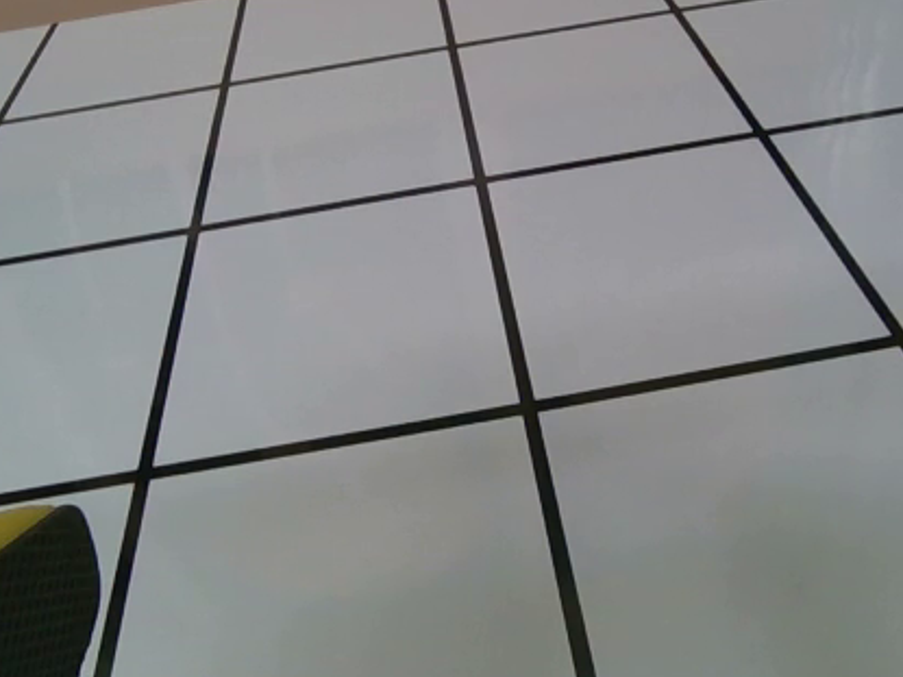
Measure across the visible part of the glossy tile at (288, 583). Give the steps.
Physical size: about 9.6 cm
Opposite edges: (133, 583), (553, 583)
Size in the image = 553 - 133 = 420 px
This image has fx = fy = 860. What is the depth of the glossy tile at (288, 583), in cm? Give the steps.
Depth = focal length * physical size / size in the image = 860 * 9.6 / 420 = 19.7 cm
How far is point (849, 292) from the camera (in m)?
0.24
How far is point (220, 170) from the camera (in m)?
0.32
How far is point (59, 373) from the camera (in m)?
0.25
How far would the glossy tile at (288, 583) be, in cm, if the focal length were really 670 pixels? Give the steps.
Depth = focal length * physical size / size in the image = 670 * 9.6 / 420 = 15.3 cm
